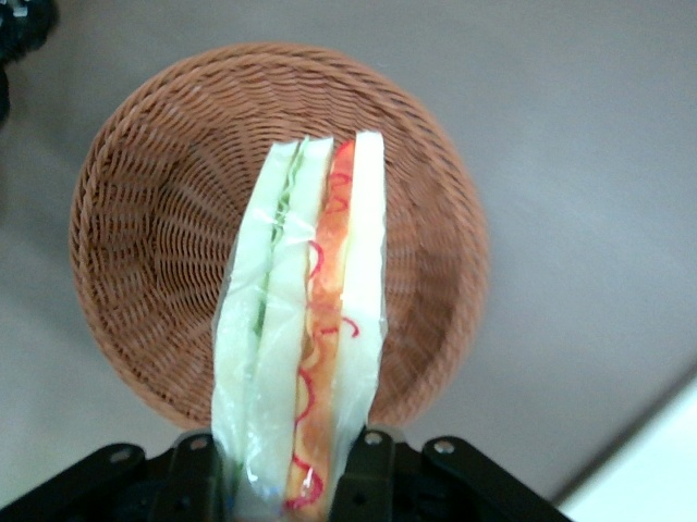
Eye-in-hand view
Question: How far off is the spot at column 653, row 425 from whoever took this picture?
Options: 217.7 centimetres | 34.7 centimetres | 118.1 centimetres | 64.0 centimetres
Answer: 34.7 centimetres

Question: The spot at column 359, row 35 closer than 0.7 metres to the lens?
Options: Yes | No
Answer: Yes

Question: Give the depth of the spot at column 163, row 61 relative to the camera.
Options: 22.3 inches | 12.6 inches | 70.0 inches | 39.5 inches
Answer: 12.6 inches

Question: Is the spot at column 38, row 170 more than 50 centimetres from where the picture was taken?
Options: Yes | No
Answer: No

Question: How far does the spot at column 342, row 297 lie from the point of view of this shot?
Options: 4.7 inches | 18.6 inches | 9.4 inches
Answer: 4.7 inches

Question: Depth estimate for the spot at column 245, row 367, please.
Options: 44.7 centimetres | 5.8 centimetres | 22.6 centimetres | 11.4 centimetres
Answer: 11.4 centimetres

